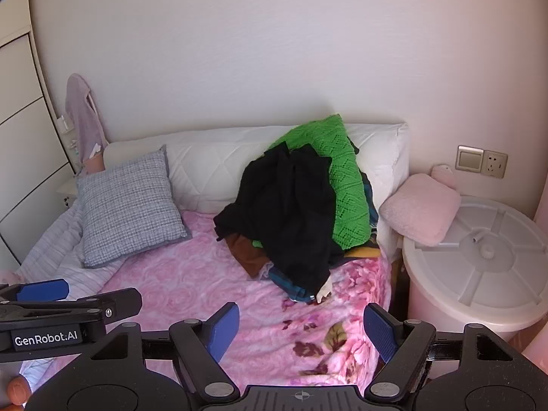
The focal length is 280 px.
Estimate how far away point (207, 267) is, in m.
0.796
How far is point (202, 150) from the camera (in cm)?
89.9
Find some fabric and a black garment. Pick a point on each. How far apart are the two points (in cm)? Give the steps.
Fabric: at (131, 213), depth ≈ 83.8 cm
Black garment: at (284, 206), depth ≈ 65.6 cm
Gap in the image plane ≈ 53.6 cm
Depth gap = 83.8 − 65.6 = 18.2 cm
Distance = √(gap in the image plane² + depth gap²) = √(53.6² + 18.2²) = 56.6 cm
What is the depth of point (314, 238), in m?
0.601
